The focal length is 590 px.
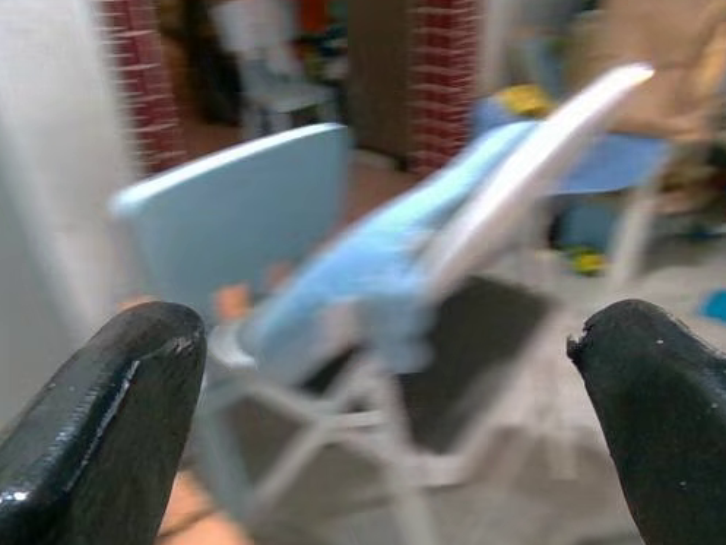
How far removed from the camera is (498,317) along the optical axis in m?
0.837

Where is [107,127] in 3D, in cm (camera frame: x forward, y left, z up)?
(96.4, 42.1, 23.7)

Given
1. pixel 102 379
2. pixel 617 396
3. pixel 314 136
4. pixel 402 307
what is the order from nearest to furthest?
1. pixel 102 379
2. pixel 617 396
3. pixel 402 307
4. pixel 314 136

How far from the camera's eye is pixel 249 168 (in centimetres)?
80.0

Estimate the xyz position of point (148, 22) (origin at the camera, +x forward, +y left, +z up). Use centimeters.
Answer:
(96.2, 35.0, 40.6)

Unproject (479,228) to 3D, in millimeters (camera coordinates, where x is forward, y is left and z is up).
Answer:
(472, -92, 34)

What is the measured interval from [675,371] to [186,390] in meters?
0.070

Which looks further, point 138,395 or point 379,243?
point 379,243

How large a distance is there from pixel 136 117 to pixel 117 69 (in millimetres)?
79

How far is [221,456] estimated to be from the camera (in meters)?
0.926

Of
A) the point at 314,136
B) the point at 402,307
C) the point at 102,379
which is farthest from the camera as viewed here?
the point at 314,136

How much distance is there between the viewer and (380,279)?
1.676 feet

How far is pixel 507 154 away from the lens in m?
0.670

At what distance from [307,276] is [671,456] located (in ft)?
1.589

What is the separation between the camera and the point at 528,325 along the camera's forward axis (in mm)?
824

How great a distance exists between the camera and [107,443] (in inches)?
2.49

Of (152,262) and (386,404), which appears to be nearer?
(386,404)

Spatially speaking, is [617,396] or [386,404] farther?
[386,404]

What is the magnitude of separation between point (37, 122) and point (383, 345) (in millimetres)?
684

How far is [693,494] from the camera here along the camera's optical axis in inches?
2.85

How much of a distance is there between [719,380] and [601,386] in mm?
27

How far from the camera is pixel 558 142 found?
1.581ft

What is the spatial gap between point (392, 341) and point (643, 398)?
0.449 metres
